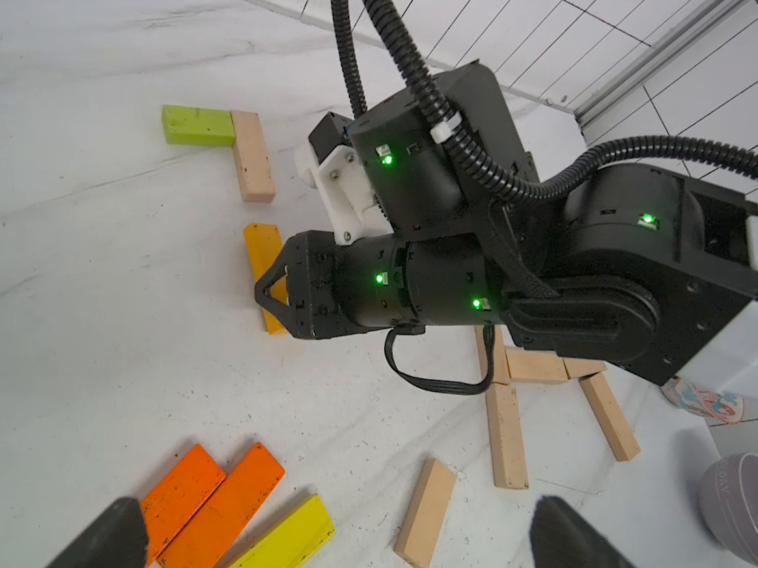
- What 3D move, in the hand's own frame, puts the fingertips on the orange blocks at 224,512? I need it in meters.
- 0.069 m to the left, then 0.176 m down, then 0.127 m forward
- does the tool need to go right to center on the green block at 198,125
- no
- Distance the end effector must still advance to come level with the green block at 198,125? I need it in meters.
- 0.344 m
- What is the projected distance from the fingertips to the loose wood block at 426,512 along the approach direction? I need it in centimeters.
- 16.9 cm
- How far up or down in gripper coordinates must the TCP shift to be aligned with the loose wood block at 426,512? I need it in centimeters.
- 23.3 cm down
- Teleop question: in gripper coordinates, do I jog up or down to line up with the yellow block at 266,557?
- down
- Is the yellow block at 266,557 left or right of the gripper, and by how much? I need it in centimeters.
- 4.1 cm to the left
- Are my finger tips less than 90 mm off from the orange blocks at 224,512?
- no
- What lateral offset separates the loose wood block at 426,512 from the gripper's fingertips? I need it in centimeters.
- 7.7 cm to the right
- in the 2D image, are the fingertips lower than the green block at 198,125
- yes
